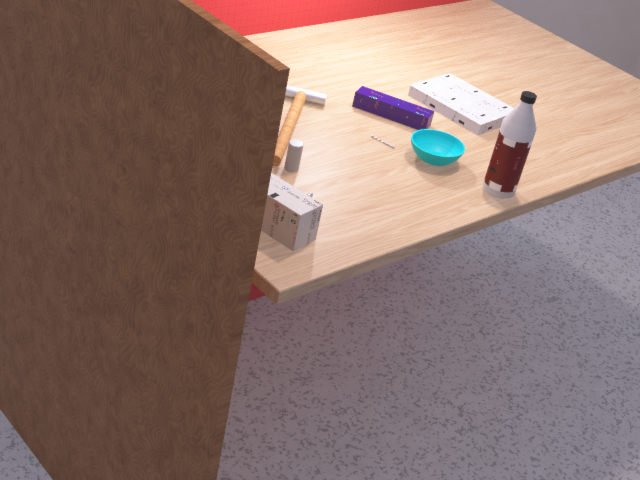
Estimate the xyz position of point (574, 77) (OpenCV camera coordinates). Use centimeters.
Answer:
(66.8, -42.6, 268.7)

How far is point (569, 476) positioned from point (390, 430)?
0.493m

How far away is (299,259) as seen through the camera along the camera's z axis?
177.2 centimetres

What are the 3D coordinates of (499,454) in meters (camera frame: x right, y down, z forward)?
(0.485, 0.579, 2.764)

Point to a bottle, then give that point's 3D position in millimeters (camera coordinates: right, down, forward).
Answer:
[511, 149], at (378, -178, 2019)

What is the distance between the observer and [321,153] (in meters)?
2.099

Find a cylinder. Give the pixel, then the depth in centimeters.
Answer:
[293, 156], 199.2 centimeters

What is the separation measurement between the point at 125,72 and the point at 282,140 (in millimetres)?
446

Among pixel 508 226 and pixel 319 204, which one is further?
pixel 508 226

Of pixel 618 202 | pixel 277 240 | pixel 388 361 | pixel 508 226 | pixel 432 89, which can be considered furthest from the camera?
pixel 618 202

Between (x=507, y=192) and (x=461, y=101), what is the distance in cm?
37.3

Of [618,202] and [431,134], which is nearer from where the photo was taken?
[431,134]

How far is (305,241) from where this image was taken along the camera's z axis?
5.921ft

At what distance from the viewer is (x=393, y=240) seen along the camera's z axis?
1.877 m

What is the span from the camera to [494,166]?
205.6 centimetres

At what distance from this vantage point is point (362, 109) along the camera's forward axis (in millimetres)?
2298

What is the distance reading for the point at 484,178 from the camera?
2101 millimetres

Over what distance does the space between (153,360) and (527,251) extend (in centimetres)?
206.3

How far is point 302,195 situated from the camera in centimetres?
180.1
